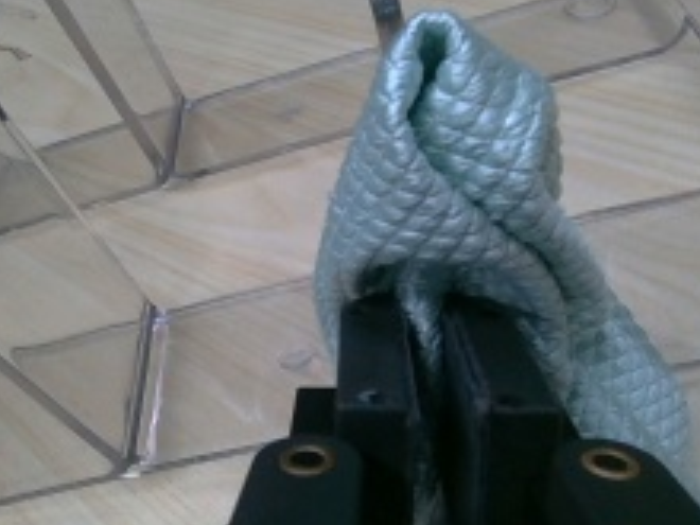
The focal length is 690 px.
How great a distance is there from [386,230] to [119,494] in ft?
0.350

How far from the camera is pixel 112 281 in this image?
206mm

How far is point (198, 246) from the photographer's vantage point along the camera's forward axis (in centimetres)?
20.5

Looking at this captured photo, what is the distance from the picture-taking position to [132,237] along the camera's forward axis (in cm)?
21.6

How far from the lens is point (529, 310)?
96 millimetres

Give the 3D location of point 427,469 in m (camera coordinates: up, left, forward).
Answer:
(-0.026, -0.010, 0.087)

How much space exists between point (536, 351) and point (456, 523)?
2.9 centimetres

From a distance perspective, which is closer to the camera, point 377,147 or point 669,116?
point 377,147

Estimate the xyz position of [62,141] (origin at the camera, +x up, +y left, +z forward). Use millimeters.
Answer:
(46, 109, 264)

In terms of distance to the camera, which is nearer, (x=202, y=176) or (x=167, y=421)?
(x=167, y=421)

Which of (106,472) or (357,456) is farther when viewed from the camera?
(106,472)

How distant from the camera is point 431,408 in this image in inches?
3.54

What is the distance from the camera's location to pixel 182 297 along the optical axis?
0.636 feet

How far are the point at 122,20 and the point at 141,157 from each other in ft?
0.348

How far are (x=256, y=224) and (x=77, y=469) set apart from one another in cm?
8.2

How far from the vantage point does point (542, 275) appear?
9.5 centimetres

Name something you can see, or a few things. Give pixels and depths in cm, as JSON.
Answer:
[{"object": "grey cloth", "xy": [472, 189], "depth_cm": 9.0}]

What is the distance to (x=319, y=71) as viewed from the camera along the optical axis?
0.806ft
